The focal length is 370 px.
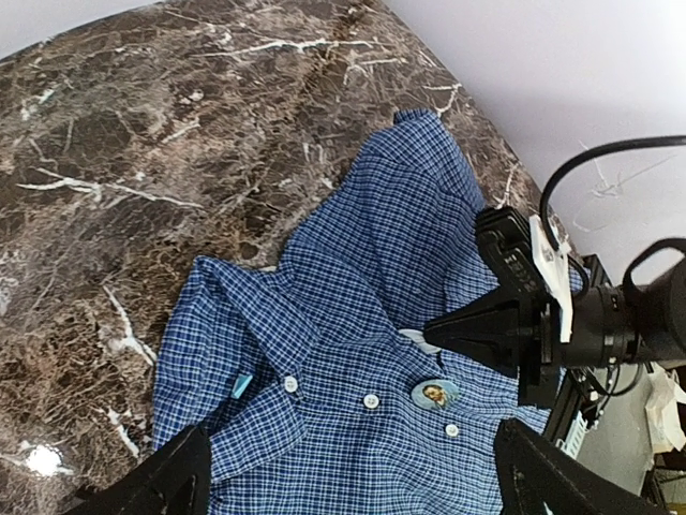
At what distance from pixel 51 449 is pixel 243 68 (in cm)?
40.9

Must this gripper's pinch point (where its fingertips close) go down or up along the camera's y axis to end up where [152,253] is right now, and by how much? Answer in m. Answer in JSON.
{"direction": "up", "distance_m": 0.056}

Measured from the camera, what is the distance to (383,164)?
13.14 inches

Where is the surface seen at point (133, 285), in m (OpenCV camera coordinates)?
(-0.156, 0.023, 0.252)

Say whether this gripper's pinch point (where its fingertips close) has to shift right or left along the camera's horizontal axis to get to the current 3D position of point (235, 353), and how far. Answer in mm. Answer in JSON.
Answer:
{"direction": "left", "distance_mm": 76}

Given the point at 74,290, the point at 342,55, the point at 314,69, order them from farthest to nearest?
the point at 342,55
the point at 314,69
the point at 74,290

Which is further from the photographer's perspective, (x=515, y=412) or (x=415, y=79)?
(x=415, y=79)

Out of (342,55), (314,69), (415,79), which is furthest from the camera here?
(415,79)

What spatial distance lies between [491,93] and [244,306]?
0.613 meters

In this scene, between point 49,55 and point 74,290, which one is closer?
point 74,290

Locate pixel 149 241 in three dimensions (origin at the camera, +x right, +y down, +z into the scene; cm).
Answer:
(-15.0, -1.1, 26.8)

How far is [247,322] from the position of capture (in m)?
0.258

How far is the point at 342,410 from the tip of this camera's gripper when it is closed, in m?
0.201

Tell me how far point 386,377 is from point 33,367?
28.5 cm

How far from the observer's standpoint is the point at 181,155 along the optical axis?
304 millimetres

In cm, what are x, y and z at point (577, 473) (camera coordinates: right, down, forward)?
(5.1, 4.6, 5.7)

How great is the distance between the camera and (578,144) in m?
0.547

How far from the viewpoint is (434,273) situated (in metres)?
0.329

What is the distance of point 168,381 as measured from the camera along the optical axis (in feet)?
0.764

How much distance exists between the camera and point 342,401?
283 millimetres

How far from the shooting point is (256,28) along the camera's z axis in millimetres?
400

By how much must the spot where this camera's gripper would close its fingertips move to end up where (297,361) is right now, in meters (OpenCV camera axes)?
(-0.032, 0.025, 0.175)

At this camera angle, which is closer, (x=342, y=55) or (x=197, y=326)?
(x=197, y=326)

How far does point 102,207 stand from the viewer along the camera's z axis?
10.11 inches

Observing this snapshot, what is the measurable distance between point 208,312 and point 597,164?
2.177ft

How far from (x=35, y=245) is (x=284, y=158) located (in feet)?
0.800

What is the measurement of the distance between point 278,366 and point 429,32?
2.226ft
